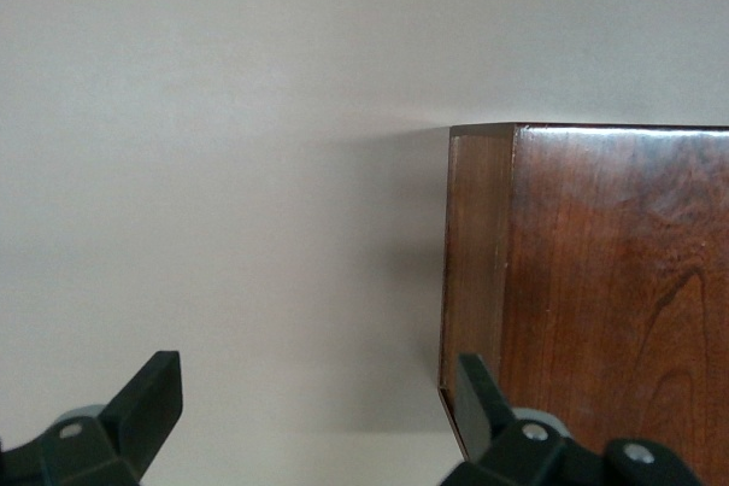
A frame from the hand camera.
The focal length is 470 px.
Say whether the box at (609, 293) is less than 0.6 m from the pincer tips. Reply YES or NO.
YES
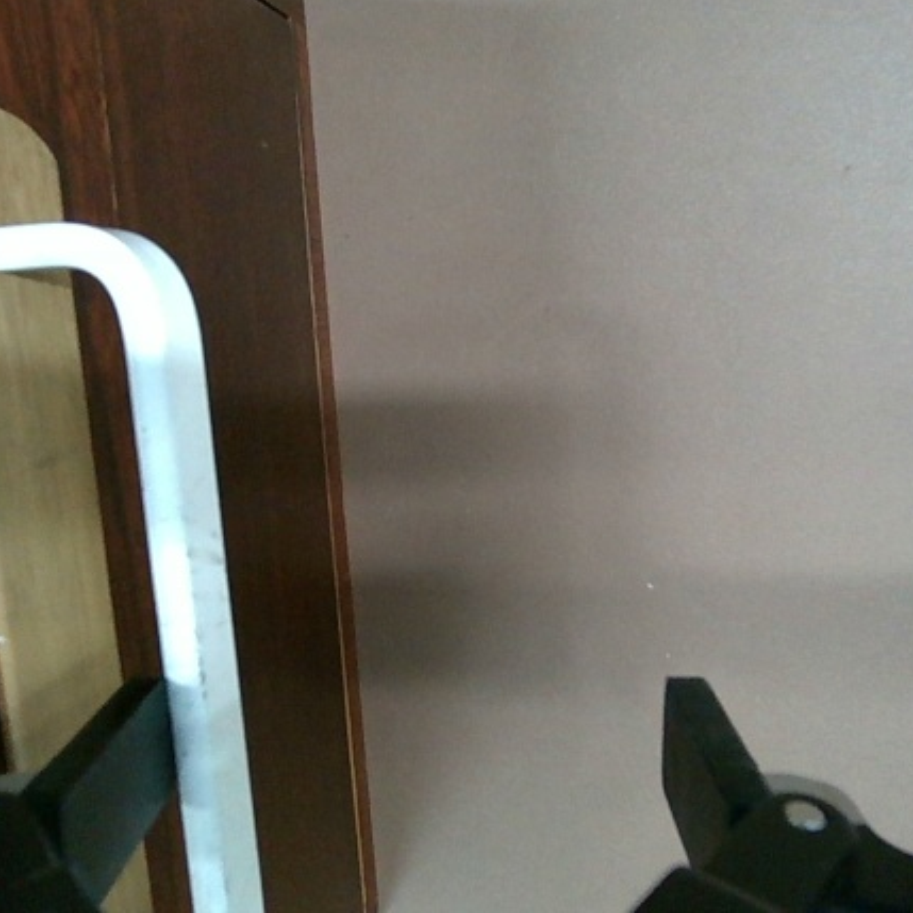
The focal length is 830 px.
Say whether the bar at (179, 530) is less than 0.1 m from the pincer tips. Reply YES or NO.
YES
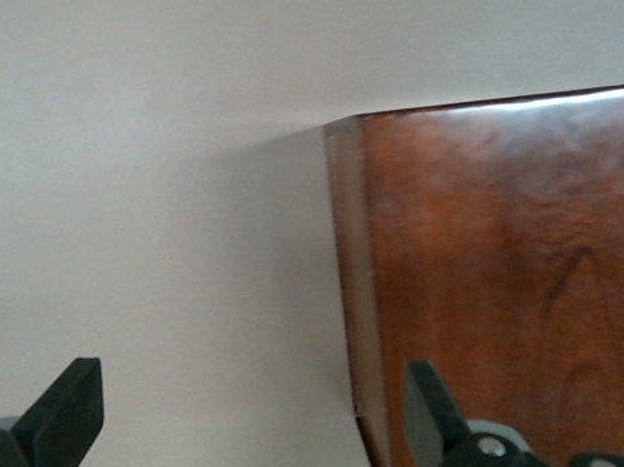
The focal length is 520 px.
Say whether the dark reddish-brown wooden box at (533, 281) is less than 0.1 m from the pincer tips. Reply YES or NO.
NO
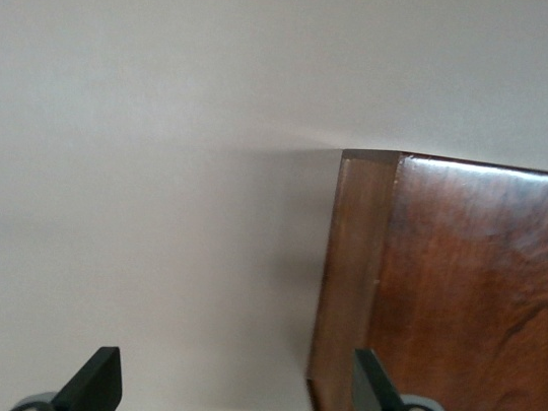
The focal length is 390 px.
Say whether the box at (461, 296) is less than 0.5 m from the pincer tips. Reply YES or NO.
YES
